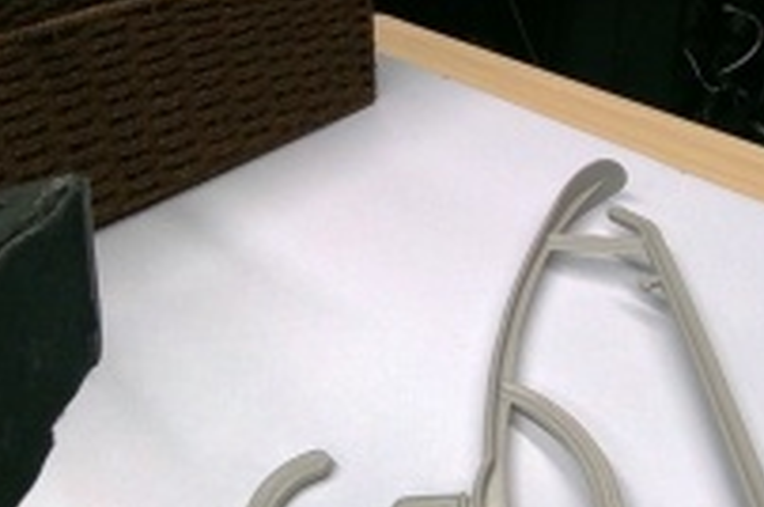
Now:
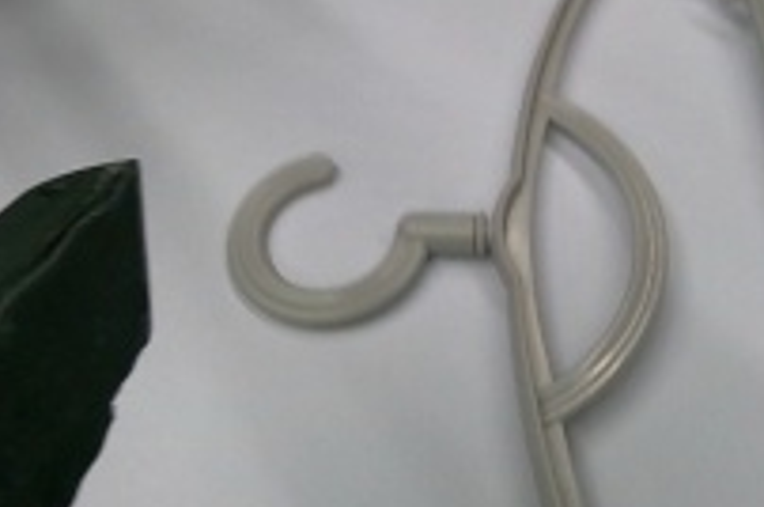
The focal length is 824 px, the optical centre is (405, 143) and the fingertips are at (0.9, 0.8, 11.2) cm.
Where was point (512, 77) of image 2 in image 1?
[476, 366]
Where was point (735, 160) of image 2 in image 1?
[671, 430]
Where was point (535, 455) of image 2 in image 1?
out of view
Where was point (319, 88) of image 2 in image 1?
[313, 388]
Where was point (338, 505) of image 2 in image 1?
out of view
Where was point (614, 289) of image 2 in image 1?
out of view
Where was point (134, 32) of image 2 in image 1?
[154, 340]
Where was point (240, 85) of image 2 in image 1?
[244, 389]
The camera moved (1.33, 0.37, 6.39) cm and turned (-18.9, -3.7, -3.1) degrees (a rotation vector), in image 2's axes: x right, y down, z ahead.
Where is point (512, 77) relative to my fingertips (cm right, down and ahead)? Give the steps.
In image 1: (476, 366)
Lens distortion: small, but the point shifts too little to triangulate reliably
Depth: about 31.4 cm
Right of the camera = (x - centre x) * depth / focal length = (512 - 405) * 31.4 / 824 = 4.1 cm
Down from the camera = (y - centre y) * depth / focal length = (77 - 143) * 31.4 / 824 = -2.5 cm
From the fingertips = (right, down, depth) - fingertips = (4.1, -2.5, 31.4) - (0.9, 0.8, 11.2) = (3.2, -3.3, 20.2) cm
Between the fingers? no
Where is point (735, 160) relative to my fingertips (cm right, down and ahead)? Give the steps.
In image 1: (671, 430)
Lens distortion: small
With the camera's turn undone = (671, 430) rotated by (18.9, 3.7, 3.1) degrees = (705, 165)
Shift in x = 705 - 735 = -30 px
Pixels from centre = 705 - 405 = 300 px
Depth = (focal length * move right - pixels from centre * move ahead) / shift = (824 * 1.33 - 300 * 6.39) / (-30) = (1095.92 - 1917) / (-30) = -821.08 / (-30) = 27.4 cm
Right of the camera = (x - centre x) * depth / focal length = (735 - 405) * 27.4 / 824 = 11.0 cm
Down from the camera = (y - centre y) * depth / focal length = (160 - 143) * 27.4 / 824 = 0.6 cm
From the fingertips = (right, down, depth) - fingertips = (11.0, 0.6, 27.4) - (0.9, 0.8, 11.2) = (10.1, -0.2, 16.2) cm
Between the fingers? no
